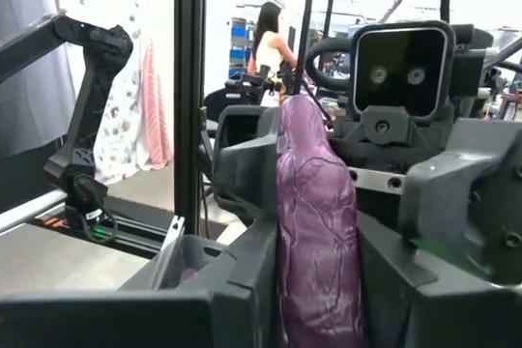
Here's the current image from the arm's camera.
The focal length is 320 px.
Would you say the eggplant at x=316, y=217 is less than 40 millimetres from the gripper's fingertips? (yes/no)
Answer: Yes
